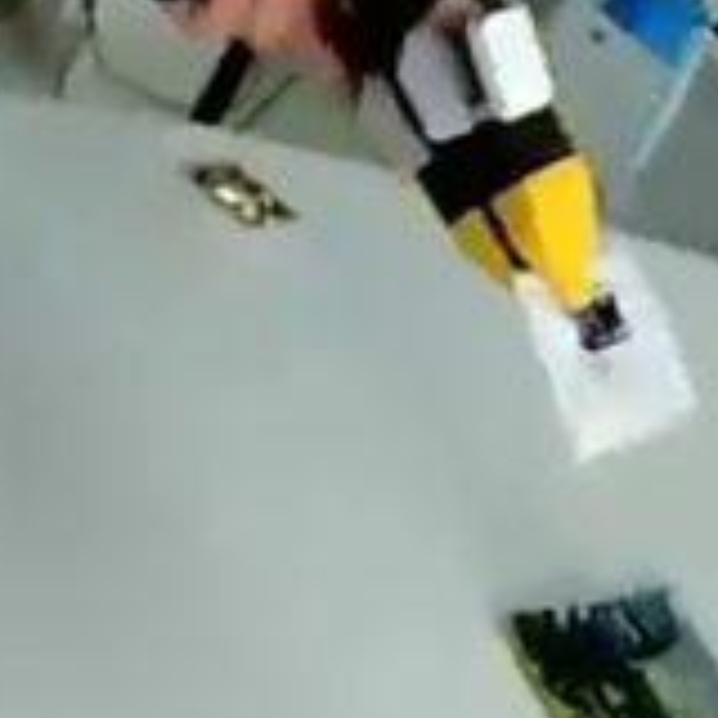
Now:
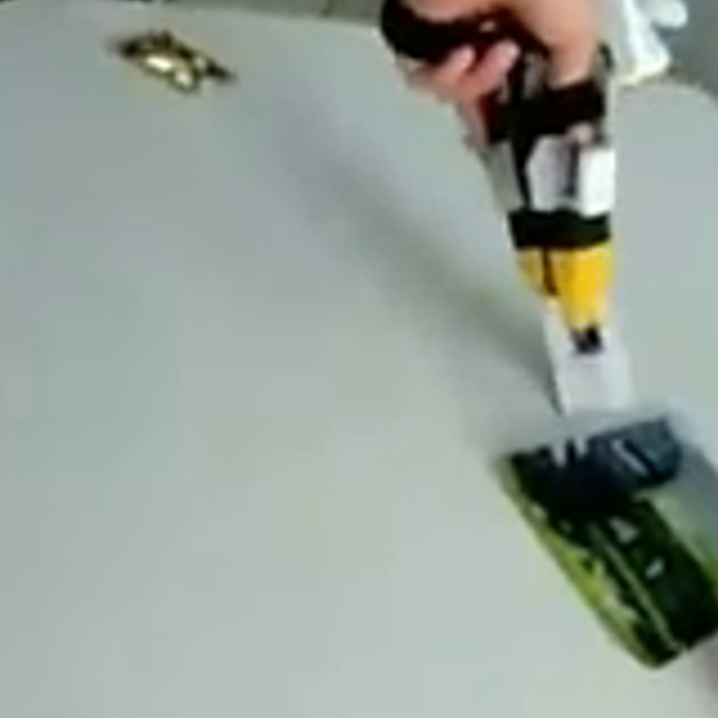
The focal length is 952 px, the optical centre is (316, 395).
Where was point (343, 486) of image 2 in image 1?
[355, 622]
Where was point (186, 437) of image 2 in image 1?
[215, 556]
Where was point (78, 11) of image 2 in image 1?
[151, 125]
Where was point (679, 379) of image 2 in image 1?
[680, 555]
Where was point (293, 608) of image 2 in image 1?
out of view
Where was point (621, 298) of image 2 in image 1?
[636, 471]
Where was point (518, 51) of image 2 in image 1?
hidden
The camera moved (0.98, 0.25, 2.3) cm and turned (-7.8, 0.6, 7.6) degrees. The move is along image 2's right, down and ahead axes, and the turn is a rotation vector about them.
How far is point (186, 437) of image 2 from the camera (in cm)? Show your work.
Match in image 1: (215, 556)
Lens distortion: small
Without the rotation = (215, 556) rotated by (7.8, -0.6, -7.6) degrees = (220, 438)
Disparity in x = 220 - 186 = 34 px
Pixels from centre = 220 - 316 = -96 px
Depth = (focal length * move right - pixels from centre * move ahead) / disparity = (952 * 0.98 - (-96) * 2.3) / 34 = (932.96 - (-220.8)) / 34 = 1153.76 / 34 = 33.9 cm
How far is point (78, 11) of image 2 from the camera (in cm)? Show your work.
Match in image 1: (151, 125)
Lens distortion: too large to triangulate
Depth by eye: about 56.6 cm
